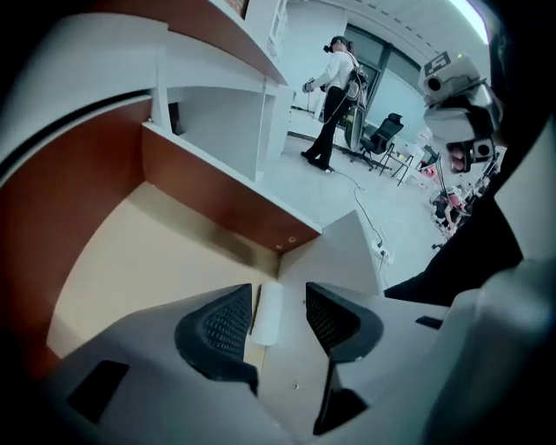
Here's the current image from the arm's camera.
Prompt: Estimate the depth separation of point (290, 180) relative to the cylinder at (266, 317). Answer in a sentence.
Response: The front-to-back separation from the cylinder at (266, 317) back to point (290, 180) is 1228 millimetres.

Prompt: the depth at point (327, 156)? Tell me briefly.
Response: The distance between the lens and point (327, 156) is 1516 millimetres.

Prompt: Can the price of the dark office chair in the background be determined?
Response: No, the photo cannot show that.

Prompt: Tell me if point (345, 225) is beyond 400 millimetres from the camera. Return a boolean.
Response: False

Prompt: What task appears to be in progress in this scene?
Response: Grasping or placing an object in a drawer

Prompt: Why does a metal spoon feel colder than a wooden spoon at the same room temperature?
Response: Metal conducts heat away from the hand more quickly than wood does.

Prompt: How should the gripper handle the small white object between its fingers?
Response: It should align both fingers with the object's sides and close gently, avoiding contact with the surrounding panels.

